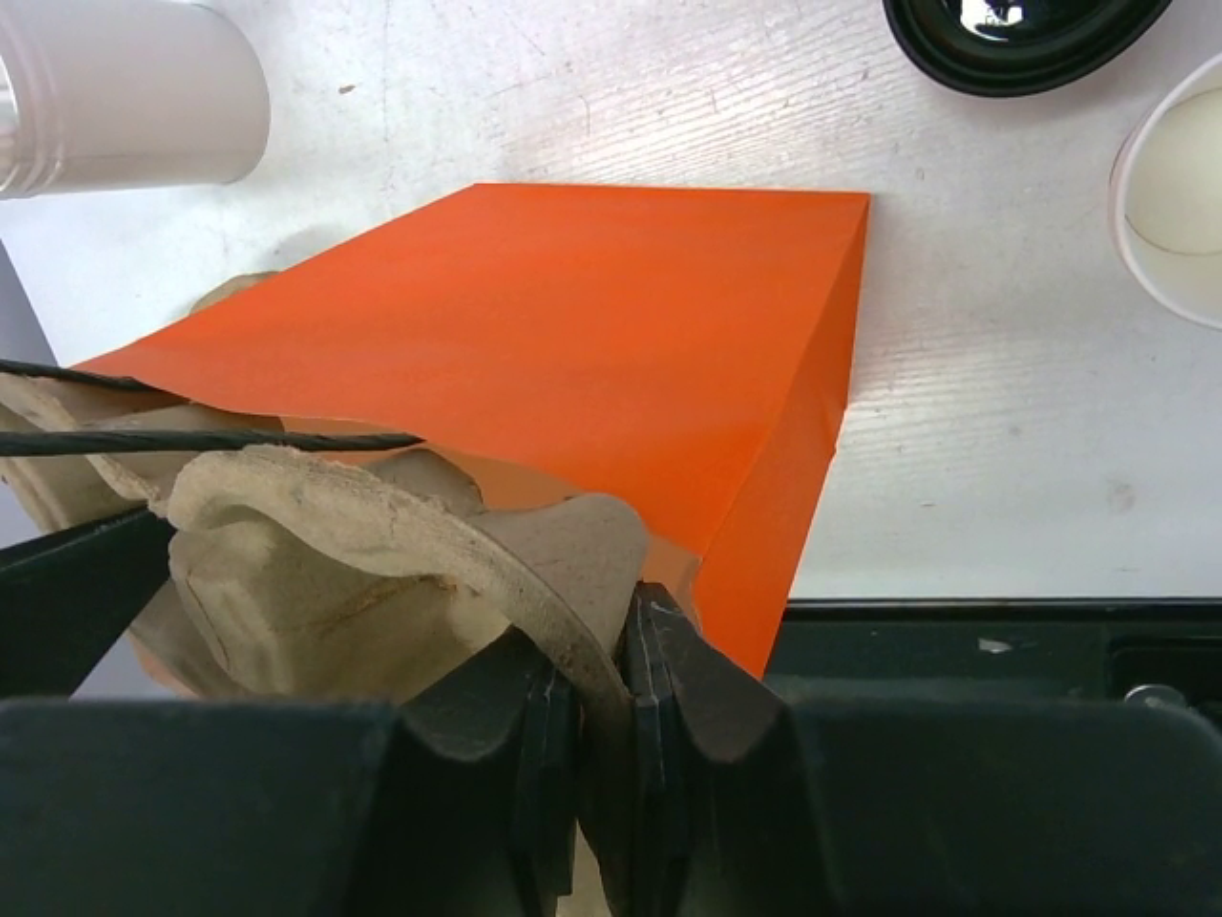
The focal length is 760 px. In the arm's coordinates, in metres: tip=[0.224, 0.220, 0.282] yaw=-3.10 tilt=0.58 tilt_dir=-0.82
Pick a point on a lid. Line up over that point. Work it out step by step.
Lid: pixel (999, 48)
Going straight down, the gripper lands at: (632, 501)
Offset right in the image ≈ 0.061 m
Offset up in the image ≈ 0.099 m
Image right, in the arm's axes = (cos(yaw), sin(yaw)) = (cos(-3.10), sin(-3.10)) = (-0.999, -0.042)
Image up, in the arm's axes = (-sin(yaw), cos(yaw)) = (0.042, -0.999)
Move = offset right × image right + offset up × image up = 0.061 × (-0.999, -0.042) + 0.099 × (0.042, -0.999) = (-0.057, -0.101) m
Target = tip + move = (0.224, 0.220) + (-0.057, -0.101) = (0.167, 0.119) m
Length of the move = √((-0.057)² + (-0.101)²) = 0.116 m
Lined up before moving (within 0.02 m)? 0.116 ≥ 0.02, so no
